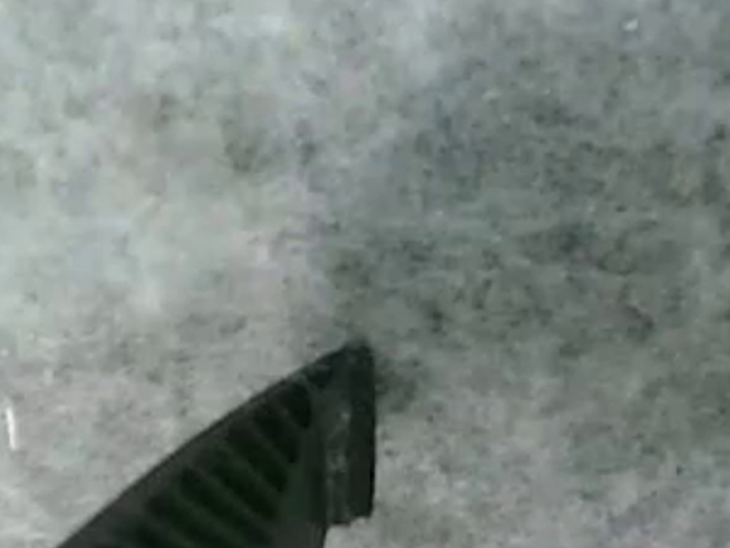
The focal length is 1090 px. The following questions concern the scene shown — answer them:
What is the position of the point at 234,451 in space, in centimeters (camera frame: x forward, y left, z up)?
(10.4, 1.2, -1.6)

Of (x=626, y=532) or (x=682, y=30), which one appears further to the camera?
(x=626, y=532)

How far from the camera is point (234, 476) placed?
102 mm

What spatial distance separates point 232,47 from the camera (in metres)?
0.107

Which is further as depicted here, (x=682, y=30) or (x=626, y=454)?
(x=626, y=454)

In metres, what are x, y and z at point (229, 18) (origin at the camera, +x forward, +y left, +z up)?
(0.106, 0.013, 0.025)

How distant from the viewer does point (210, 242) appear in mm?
116

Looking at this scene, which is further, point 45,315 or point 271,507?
point 45,315

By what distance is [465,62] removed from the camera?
10.6 centimetres

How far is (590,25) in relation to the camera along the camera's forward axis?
0.103 metres

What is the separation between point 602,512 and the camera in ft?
0.414

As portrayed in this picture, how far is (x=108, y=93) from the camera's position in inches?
4.32

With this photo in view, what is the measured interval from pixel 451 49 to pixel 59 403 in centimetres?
5.8

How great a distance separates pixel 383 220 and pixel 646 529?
49 mm

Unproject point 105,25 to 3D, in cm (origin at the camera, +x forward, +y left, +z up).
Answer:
(10.7, 2.5, 2.4)

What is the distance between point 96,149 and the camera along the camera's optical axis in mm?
112

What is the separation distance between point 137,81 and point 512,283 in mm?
43

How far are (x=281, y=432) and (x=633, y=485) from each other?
0.043 meters

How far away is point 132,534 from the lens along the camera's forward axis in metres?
0.092

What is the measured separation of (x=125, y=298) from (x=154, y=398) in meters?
0.012
